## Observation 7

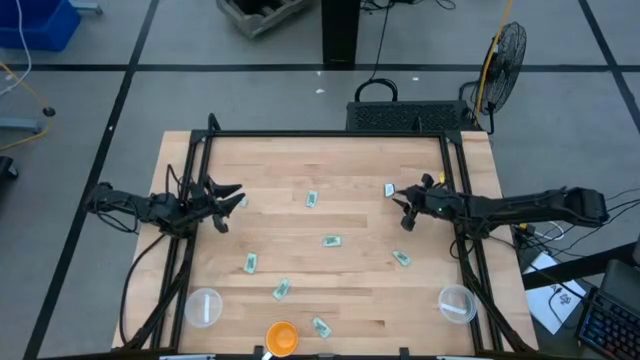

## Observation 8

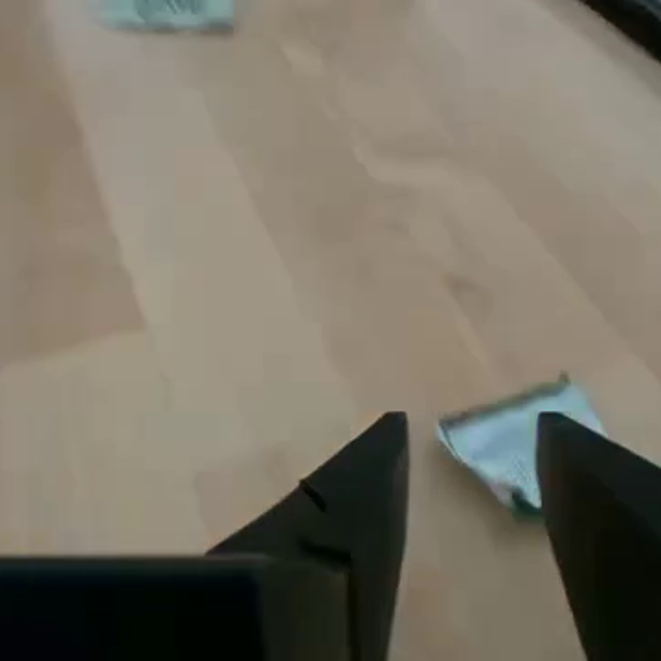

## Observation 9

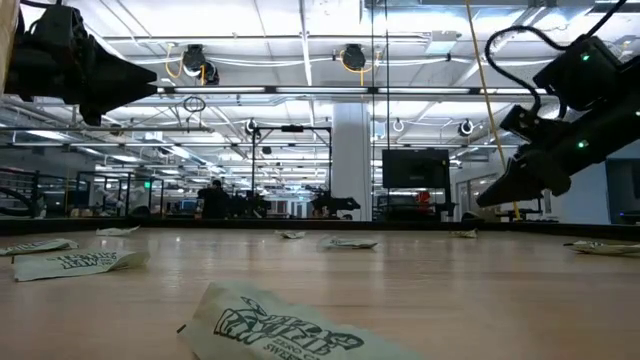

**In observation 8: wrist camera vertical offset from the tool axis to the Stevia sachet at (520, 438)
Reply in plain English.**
Seen from the wrist camera, the Stevia sachet at (520, 438) sits off the gripper axis vertically, at 3.0 cm down.

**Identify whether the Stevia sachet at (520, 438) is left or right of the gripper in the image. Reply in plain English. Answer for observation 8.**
With respect to the fingers, the Stevia sachet at (520, 438) is located on the right.

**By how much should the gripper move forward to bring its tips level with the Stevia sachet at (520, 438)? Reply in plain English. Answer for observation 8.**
Along the tool axis, the Stevia sachet at (520, 438) sits beyond the tool tip by 5.0 cm.

